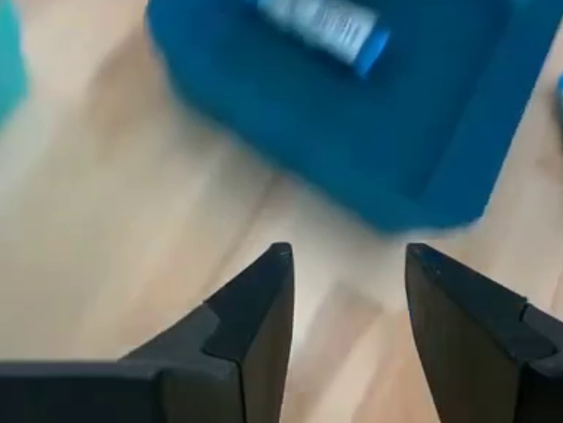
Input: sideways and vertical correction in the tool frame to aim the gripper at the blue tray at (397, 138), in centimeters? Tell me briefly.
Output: It's 4.6 centimeters right and 2.3 centimeters down.
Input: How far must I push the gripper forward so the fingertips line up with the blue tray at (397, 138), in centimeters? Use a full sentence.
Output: Counting only the direction the gripper points, the blue tray at (397, 138) is ahead of the jaw tips by 19.7 centimeters.
